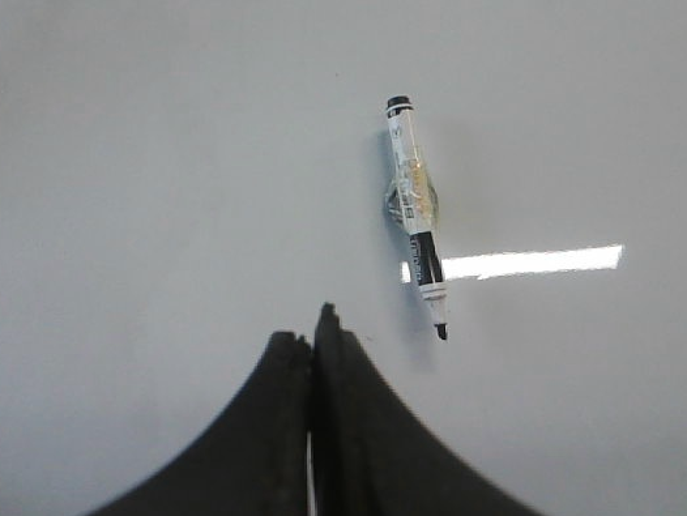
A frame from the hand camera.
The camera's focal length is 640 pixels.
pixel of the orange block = not in the image
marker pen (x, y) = <415, 216>
